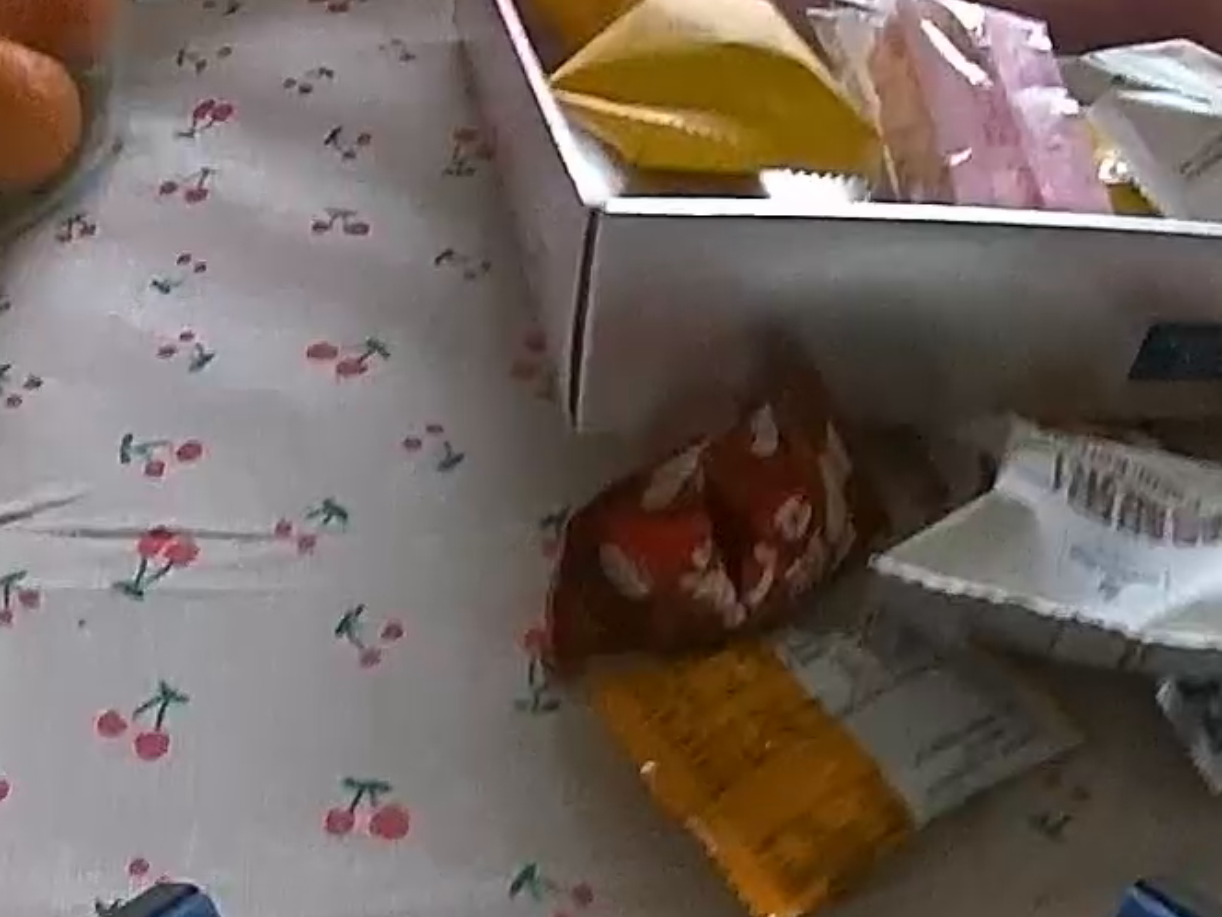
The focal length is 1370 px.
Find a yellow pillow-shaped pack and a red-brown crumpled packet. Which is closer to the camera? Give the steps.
Yellow pillow-shaped pack: at (698, 89), depth ≈ 27.1 cm
Red-brown crumpled packet: at (726, 522), depth ≈ 23.0 cm
Compare the depths: 23.0 < 27.1
Closer: red-brown crumpled packet
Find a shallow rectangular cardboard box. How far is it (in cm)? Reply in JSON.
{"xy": [1066, 319], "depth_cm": 24.2}
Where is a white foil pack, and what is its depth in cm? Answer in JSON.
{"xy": [1121, 549], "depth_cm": 22.0}
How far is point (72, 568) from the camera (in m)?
0.24
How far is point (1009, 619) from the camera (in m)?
0.21
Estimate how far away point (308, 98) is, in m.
0.34
